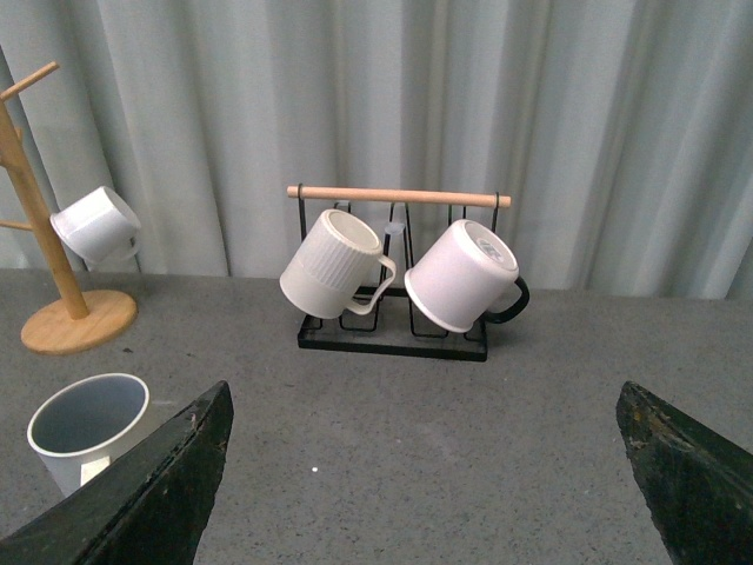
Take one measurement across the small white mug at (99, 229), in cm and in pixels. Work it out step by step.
Actual size ≈ 6.6 cm
Edges: (80, 200), (113, 249)
Apparent size = √((113 − 80)² + (249 − 200)²) = 59 px
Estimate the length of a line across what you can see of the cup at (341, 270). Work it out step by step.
Actual size ≈ 11.3 cm
Edges: (313, 314), (369, 227)
Apparent size = √((369 − 313)² + (314 − 227)²) = 103 px
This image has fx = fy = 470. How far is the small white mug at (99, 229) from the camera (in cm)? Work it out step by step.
Distance = focal length × actual size ÷ apparent size = 470 × 6.6 ÷ 59 = 52.6 cm
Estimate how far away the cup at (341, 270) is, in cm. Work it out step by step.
Distance = focal length × actual size ÷ apparent size = 470 × 11.3 ÷ 103 = 51.6 cm
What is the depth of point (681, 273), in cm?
67.7
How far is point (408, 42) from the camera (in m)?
0.54
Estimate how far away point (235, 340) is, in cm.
57.6
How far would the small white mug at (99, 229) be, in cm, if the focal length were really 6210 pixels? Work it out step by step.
Distance = focal length × actual size ÷ apparent size = 6210 × 6.6 ÷ 59 = 694.7 cm
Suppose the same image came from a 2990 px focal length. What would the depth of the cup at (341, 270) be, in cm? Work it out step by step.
Distance = focal length × actual size ÷ apparent size = 2990 × 11.3 ÷ 103 = 328.0 cm
